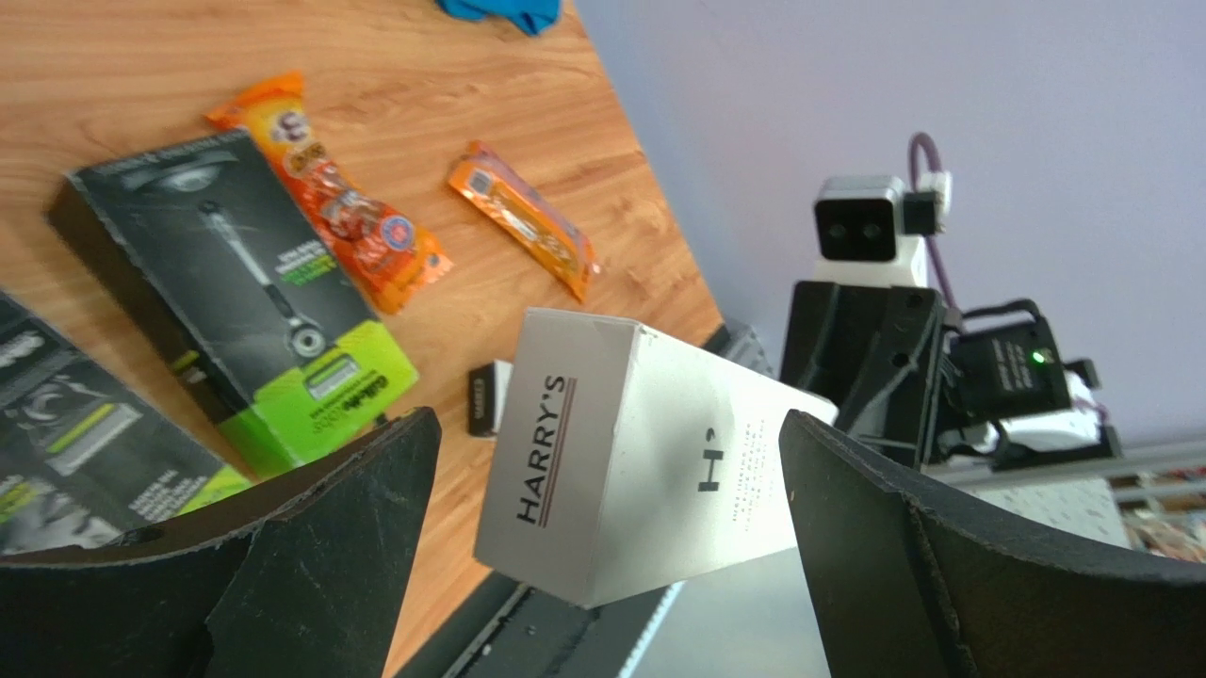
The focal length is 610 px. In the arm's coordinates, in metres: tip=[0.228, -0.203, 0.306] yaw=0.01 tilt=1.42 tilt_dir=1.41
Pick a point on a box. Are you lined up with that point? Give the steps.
Box: pixel (638, 502)
Where the gripper would land if lowered vertically: (195, 543)
Offset right in the picture ≈ -0.008 m (measured in the arm's xy plane; from this camera angle, the point appears right of the landing spot)
Offset up in the picture ≈ -0.023 m (measured in the arm's xy plane; from this camera angle, the point appears above the landing spot)
Picture right, in the arm's axes = (cos(yaw), sin(yaw)) = (cos(0.01), sin(0.01)) = (1.000, 0.010)
Picture up, in the arm's axes = (-sin(yaw), cos(yaw)) = (-0.010, 1.000)
Move = offset right × picture right + offset up × picture up = -0.008 × (1.000, 0.010) + (-0.023) × (-0.010, 1.000) = (-0.008, -0.023) m
New position = tip + move = (0.228, -0.203) + (-0.008, -0.023) = (0.220, -0.226) m
Length of the move = √((-0.008)² + (-0.023)²) = 0.024 m
Lined up (within 0.02 m)? 0.024 ≥ 0.02, so no
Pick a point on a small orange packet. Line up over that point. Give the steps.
Small orange packet: pixel (387, 250)
Where the gripper would land if lowered vertically: (195, 543)
Offset right in the picture ≈ 0.058 m
Offset up in the picture ≈ 0.209 m
Picture right, in the arm's axes = (cos(yaw), sin(yaw)) = (cos(0.01), sin(0.01)) = (1.000, 0.010)
Picture up, in the arm's axes = (-sin(yaw), cos(yaw)) = (-0.010, 1.000)
Move = offset right × picture right + offset up × picture up = 0.058 × (1.000, 0.010) + 0.209 × (-0.010, 1.000) = (0.056, 0.210) m
New position = tip + move = (0.228, -0.203) + (0.056, 0.210) = (0.284, 0.007) m
Length of the move = √(0.056² + 0.210²) = 0.217 m
Lined up before the move (within 0.02 m)? 0.217 ≥ 0.02, so no
